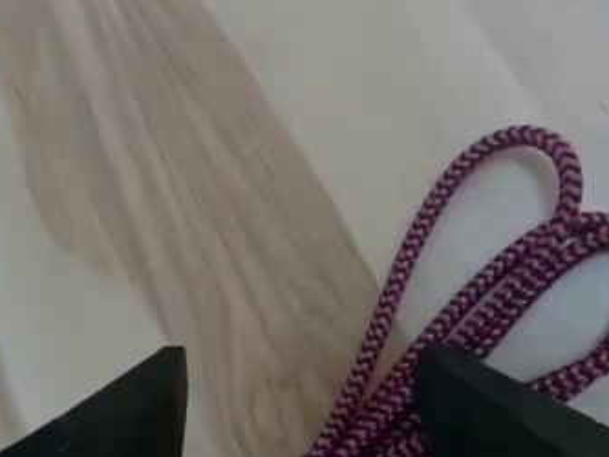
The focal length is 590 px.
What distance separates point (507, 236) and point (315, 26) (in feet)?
0.197

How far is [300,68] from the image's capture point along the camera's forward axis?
131 mm

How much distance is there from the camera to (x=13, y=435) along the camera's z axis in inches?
4.91

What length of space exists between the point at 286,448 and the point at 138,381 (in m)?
0.039

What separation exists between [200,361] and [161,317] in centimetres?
1.3

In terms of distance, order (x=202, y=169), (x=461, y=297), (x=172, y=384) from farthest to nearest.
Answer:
(x=202, y=169) → (x=461, y=297) → (x=172, y=384)

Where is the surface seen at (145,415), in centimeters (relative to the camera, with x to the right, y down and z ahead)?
(-2.1, 2.5, 7.6)

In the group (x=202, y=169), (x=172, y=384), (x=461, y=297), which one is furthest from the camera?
(x=202, y=169)

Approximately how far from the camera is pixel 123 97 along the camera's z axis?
0.139 metres

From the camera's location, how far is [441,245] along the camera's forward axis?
0.115 meters

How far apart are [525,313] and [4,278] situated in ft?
0.369

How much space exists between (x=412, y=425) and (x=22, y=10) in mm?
137

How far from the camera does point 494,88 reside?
4.76 inches

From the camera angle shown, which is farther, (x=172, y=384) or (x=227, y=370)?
(x=227, y=370)

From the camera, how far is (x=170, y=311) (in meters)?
0.124

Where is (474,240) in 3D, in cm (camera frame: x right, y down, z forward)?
(3.1, 0.2, 11.4)

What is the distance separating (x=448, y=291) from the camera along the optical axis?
11.3 cm

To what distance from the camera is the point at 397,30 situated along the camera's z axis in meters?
0.129

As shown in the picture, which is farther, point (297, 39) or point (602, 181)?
point (297, 39)

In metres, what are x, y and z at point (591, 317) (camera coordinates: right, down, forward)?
(0.049, 0.015, 0.106)

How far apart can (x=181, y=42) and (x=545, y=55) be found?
7.7 centimetres

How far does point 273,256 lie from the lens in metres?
0.122

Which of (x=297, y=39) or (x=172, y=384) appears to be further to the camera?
(x=297, y=39)
